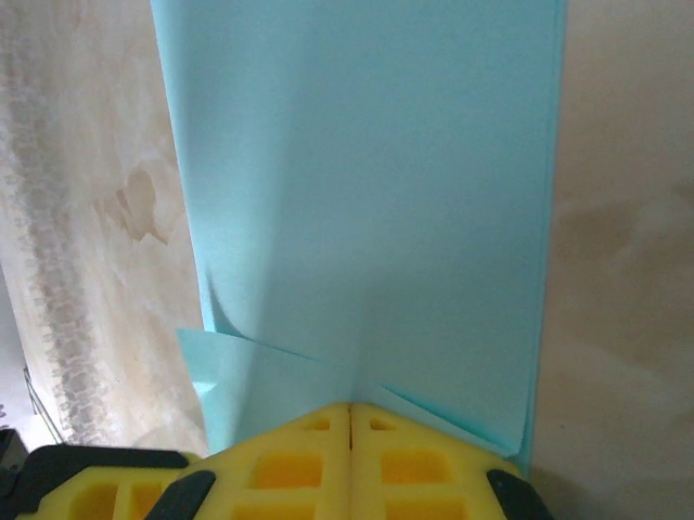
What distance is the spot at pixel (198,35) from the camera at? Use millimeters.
I'd say 104 millimeters.

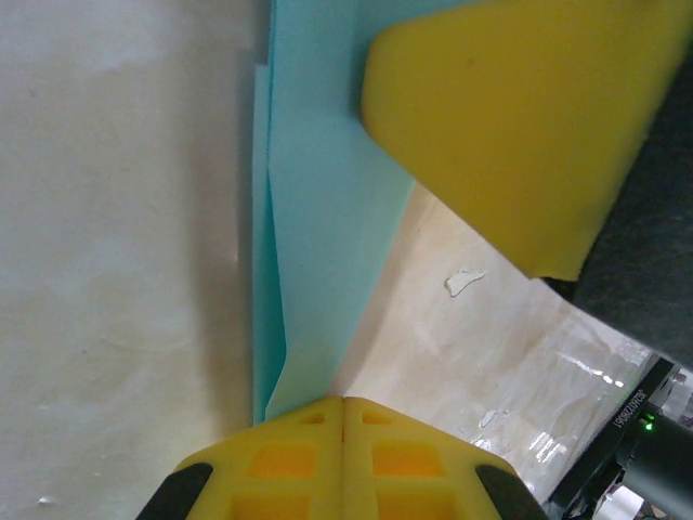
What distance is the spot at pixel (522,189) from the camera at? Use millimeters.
I'd say 48 millimeters.

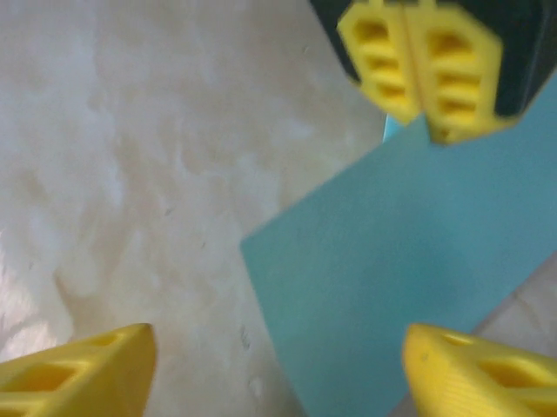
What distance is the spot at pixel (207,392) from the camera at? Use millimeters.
I'd say 110 millimeters.

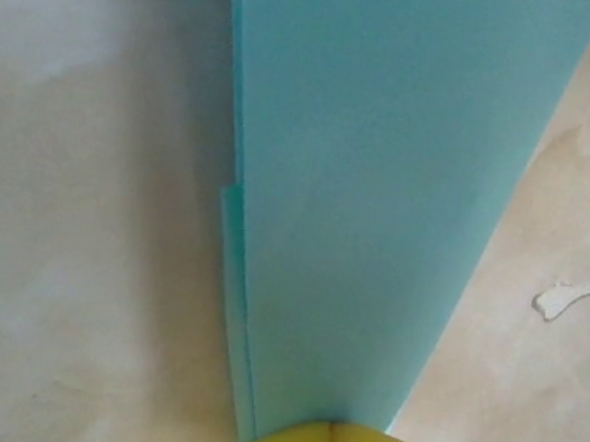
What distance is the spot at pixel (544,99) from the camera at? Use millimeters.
I'd say 88 millimeters.

